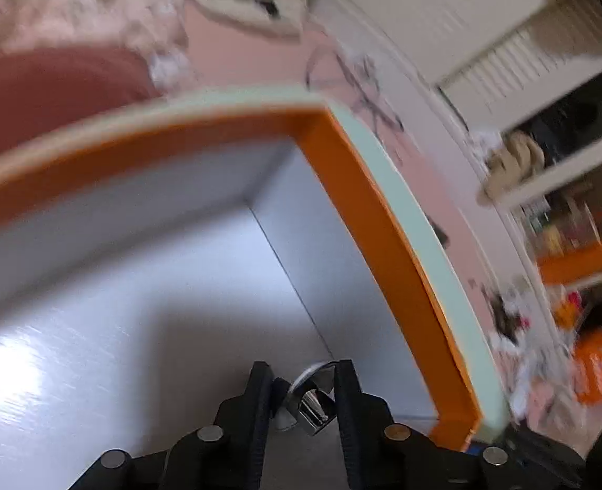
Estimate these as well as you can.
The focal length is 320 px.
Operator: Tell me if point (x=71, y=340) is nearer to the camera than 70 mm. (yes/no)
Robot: no
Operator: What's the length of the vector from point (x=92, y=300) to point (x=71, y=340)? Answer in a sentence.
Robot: The real-world distance between point (x=92, y=300) and point (x=71, y=340) is approximately 17 mm.
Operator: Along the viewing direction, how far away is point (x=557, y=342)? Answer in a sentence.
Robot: Point (x=557, y=342) is at a depth of 559 mm.
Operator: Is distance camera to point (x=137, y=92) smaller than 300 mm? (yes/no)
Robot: yes
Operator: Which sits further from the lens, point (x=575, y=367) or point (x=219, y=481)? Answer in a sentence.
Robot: Between point (x=575, y=367) and point (x=219, y=481), the one that lies farther from the camera is point (x=575, y=367).
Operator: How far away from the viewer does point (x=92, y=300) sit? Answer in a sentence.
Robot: The depth of point (x=92, y=300) is 101 mm.
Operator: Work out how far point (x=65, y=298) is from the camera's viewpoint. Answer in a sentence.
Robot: The camera sees point (x=65, y=298) at a depth of 95 mm.
